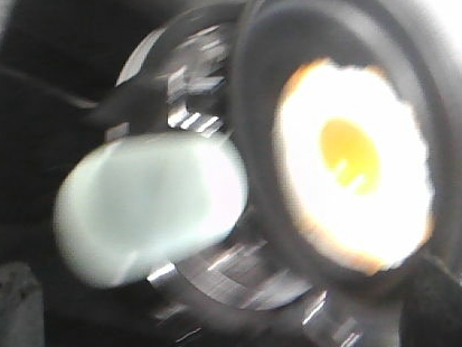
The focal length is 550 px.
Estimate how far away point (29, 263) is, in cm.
22.9
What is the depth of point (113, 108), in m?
0.225
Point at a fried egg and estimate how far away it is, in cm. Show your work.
Location: (348, 140)
Opposite edges: (325, 59), (382, 270)
Size in the image = √((382 - 325)² + (270 - 59)²) = 219 px
True size ≈ 10.5 cm
Distance from the camera = focal length · true size / size in the image = 550 · 10.5 / 219 = 26.4 cm
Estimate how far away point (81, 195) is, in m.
0.125
